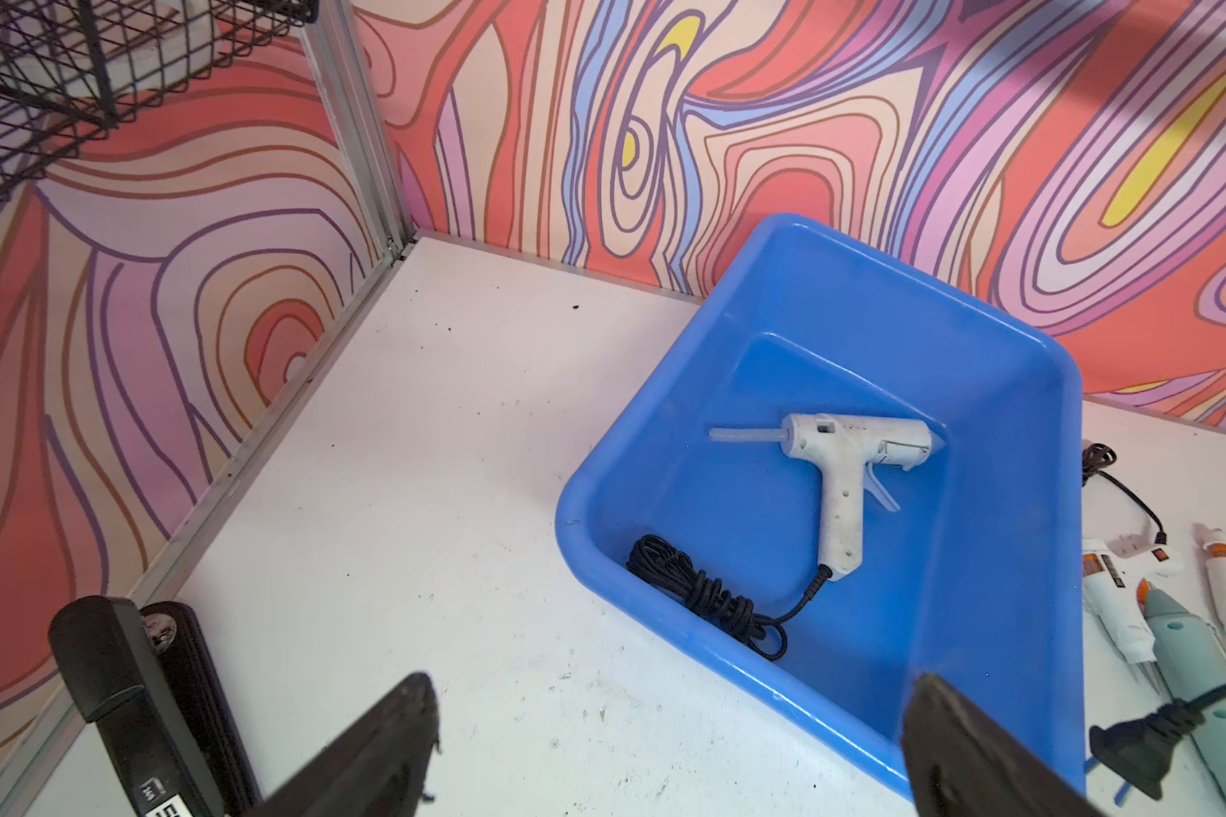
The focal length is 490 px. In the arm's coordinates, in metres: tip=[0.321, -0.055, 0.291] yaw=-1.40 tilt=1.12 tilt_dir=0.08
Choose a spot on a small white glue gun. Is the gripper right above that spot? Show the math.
Small white glue gun: pixel (842, 444)
Spot straight below the gripper: (592, 779)
Gap right in the image ≈ 0.207 m
Gap up in the image ≈ 0.239 m
Image right, in the arm's axes = (cos(yaw), sin(yaw)) = (cos(-1.40), sin(-1.40)) = (0.170, -0.985)
Image up, in the arm's axes = (-sin(yaw), cos(yaw)) = (0.985, 0.170)
Move = gap right × image right + gap up × image up = 0.207 × (0.170, -0.985) + 0.239 × (0.985, 0.170) = (0.271, -0.163) m
Target = tip + move = (0.321, -0.055) + (0.271, -0.163) = (0.592, -0.218) m
Distance to move = √(0.271² + (-0.163)²) = 0.316 m
Lined up (within 0.02 m)? 0.316 ≥ 0.02, so no
